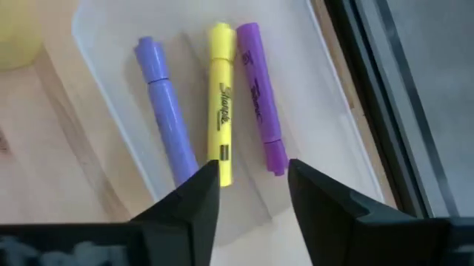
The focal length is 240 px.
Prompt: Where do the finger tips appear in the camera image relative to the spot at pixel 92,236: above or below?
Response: The finger tips appear above the spot at pixel 92,236 in the camera image.

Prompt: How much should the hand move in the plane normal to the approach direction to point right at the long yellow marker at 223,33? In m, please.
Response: It's 0.02 meters left and 0.06 meters up in the gripper's frame.

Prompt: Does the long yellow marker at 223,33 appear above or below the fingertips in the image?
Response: In the image, the long yellow marker at 223,33 is above the fingertips.

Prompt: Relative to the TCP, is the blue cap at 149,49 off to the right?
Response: no

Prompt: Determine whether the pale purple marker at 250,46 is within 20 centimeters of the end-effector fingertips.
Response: yes

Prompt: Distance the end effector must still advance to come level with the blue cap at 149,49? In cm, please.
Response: Roughly 8 centimeters ahead of the tips.

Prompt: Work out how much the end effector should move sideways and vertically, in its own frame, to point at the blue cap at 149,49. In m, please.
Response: The in-plane displacement from the gripper axis to the blue cap at 149,49 amounts to 0.07 meters left and 0.05 meters up.

